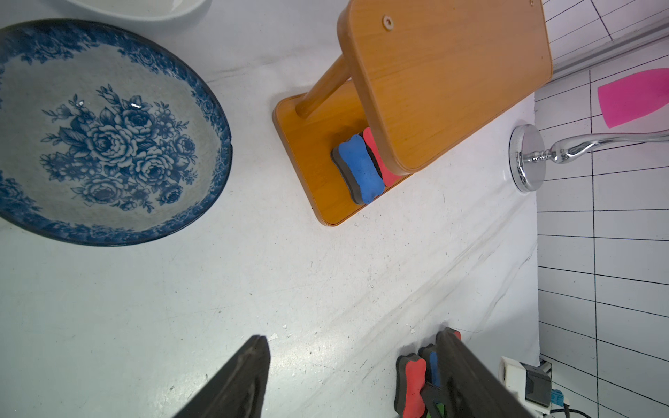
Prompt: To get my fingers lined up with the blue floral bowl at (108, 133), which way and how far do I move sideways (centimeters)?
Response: 17cm to the left

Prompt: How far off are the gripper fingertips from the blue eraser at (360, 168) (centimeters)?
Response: 19cm

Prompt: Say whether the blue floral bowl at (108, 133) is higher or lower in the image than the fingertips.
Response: higher

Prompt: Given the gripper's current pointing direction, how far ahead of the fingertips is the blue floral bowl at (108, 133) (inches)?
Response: 4in

